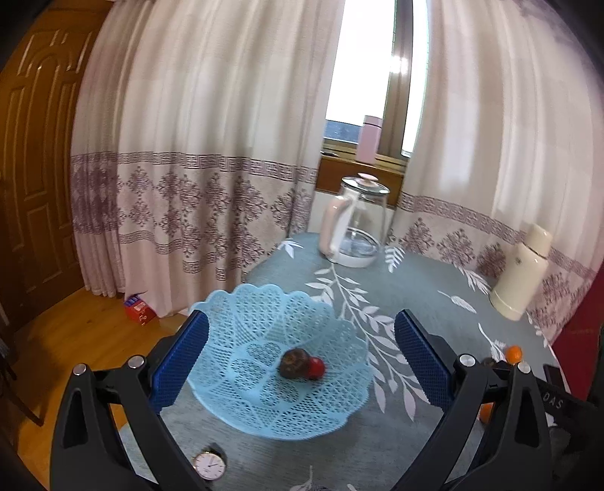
the point at column 393, row 169 z distance from camera:
683 mm
the point at column 133, row 408 z distance from camera:
41 mm
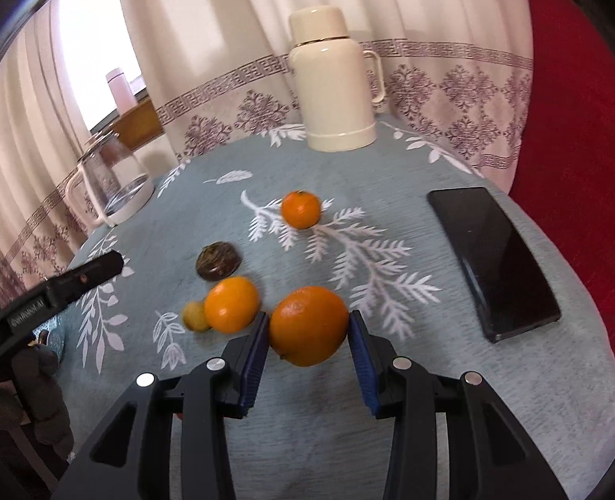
the point at column 162, row 373 z distance from camera:
158 mm
the point at column 355, row 272 z distance from camera:
188 mm
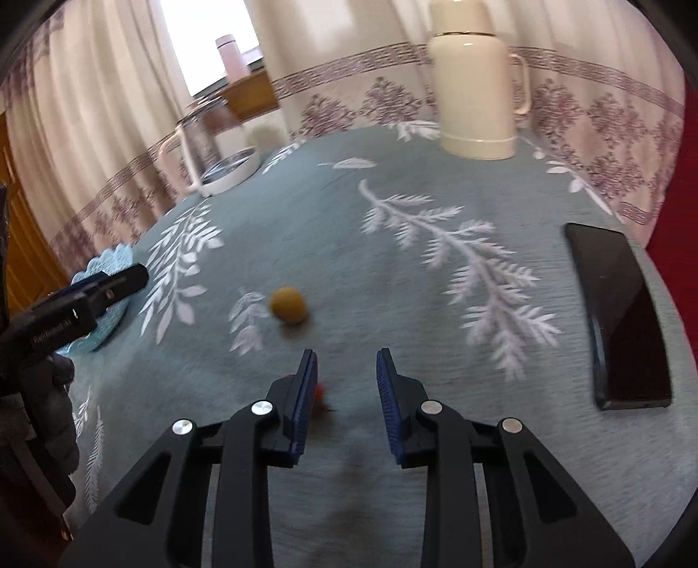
the point at column 410, row 293 z distance from camera:
182 mm
the point at column 140, row 307 z distance from camera:
275 mm
